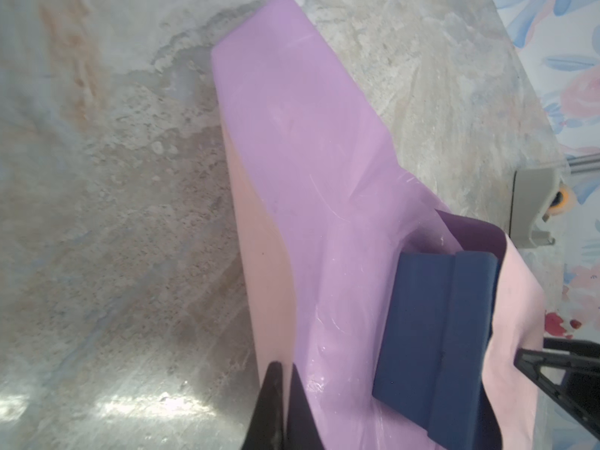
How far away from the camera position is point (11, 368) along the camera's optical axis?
96mm

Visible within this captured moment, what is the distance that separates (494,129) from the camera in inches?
15.56

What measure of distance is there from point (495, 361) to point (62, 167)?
0.284 m

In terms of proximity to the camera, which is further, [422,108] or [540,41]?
[540,41]

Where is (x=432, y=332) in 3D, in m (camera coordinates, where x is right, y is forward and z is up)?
(0.099, 0.196, -0.076)

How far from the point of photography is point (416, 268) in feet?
0.718

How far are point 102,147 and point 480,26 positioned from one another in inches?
19.03

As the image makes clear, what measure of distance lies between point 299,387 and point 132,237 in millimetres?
103

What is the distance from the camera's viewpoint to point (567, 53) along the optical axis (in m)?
0.485

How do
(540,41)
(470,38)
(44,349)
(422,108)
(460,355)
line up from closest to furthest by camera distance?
(44,349) → (460,355) → (422,108) → (470,38) → (540,41)

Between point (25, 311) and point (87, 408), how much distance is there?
5.0 centimetres

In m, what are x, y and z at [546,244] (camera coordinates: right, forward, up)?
(0.381, 0.414, -0.029)

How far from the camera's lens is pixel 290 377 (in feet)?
0.270

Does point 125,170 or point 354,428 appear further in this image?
point 354,428

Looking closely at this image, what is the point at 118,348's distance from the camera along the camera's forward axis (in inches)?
4.63

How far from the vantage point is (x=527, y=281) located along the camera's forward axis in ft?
0.763

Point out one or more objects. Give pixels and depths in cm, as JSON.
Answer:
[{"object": "navy gift box", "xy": [433, 342], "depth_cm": 19.3}]

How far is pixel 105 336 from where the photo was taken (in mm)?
115
